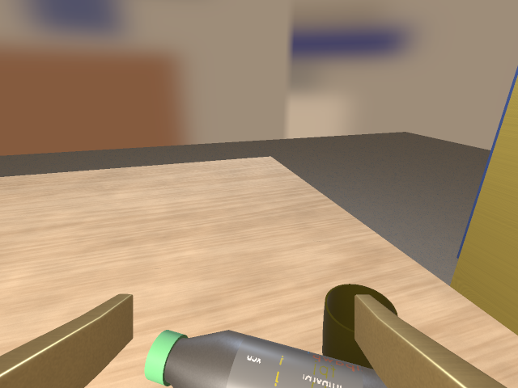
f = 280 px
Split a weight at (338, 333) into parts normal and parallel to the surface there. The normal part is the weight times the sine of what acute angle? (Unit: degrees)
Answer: 1
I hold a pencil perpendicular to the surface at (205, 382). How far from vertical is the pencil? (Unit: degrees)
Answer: 46
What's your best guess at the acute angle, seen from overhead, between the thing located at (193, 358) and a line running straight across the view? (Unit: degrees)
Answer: 18
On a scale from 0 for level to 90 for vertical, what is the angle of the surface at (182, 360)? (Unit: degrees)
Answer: 39
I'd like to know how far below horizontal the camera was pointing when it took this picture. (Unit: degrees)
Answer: 22
